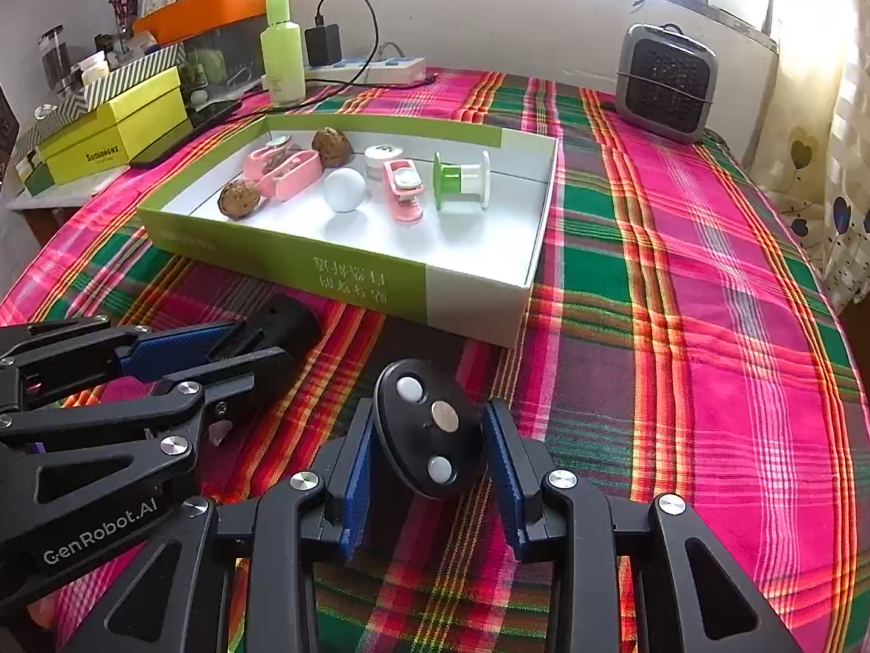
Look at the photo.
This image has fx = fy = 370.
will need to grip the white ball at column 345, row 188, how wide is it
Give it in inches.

1.0 in wide.

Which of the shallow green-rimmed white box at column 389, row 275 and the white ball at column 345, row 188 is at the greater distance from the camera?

Probably the white ball.

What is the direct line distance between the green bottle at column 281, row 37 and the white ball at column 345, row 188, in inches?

My estimate is 12.1 in.

